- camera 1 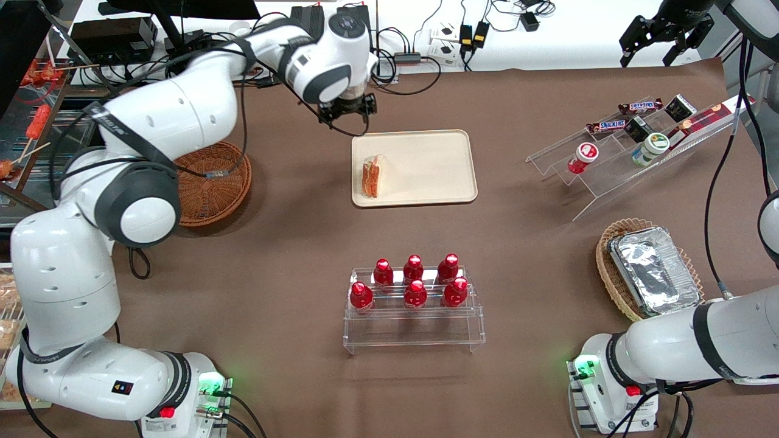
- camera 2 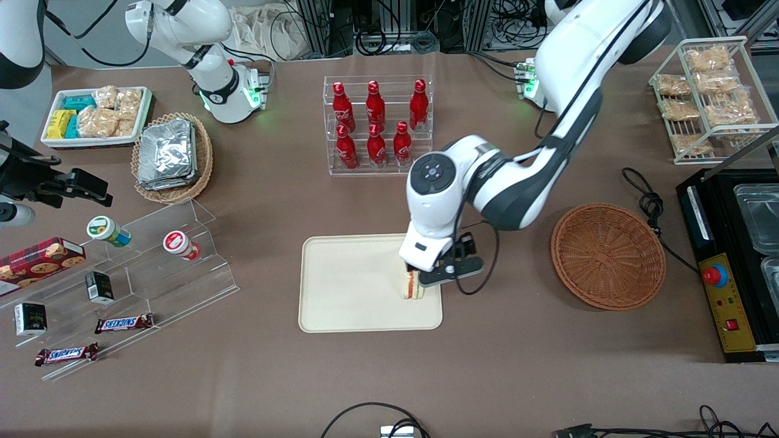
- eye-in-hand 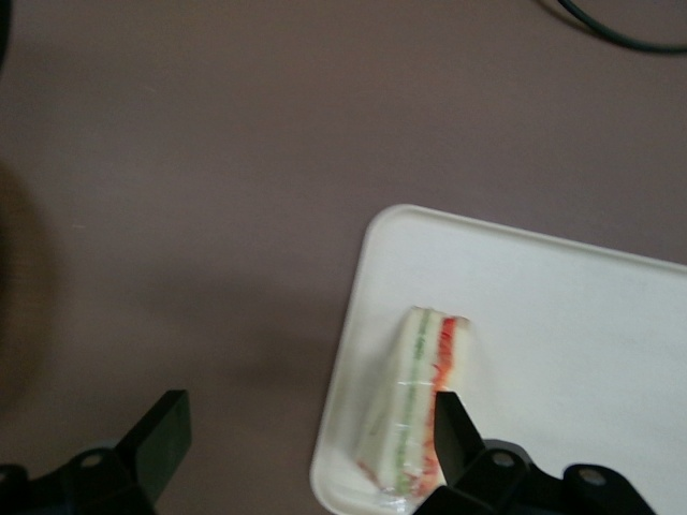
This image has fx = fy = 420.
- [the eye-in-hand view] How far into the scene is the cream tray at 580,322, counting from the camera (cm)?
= 34.1
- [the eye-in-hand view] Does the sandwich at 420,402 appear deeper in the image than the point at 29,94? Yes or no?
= no
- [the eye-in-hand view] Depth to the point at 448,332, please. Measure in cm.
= 33.8
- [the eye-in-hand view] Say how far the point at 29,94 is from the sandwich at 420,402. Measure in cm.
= 43.9
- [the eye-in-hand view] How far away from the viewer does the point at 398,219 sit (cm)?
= 35.3
